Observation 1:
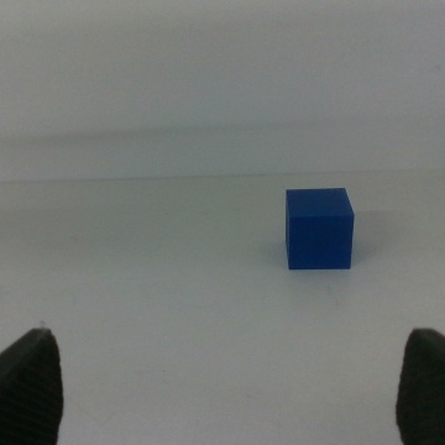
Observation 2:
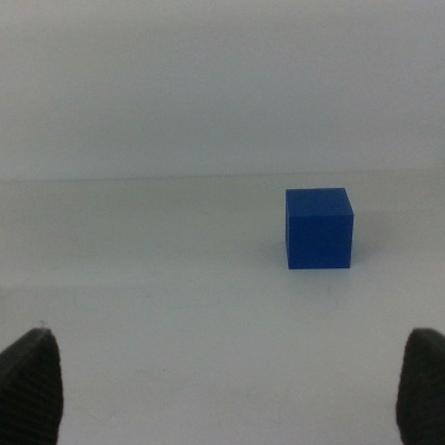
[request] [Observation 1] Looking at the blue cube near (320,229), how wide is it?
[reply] 51 mm
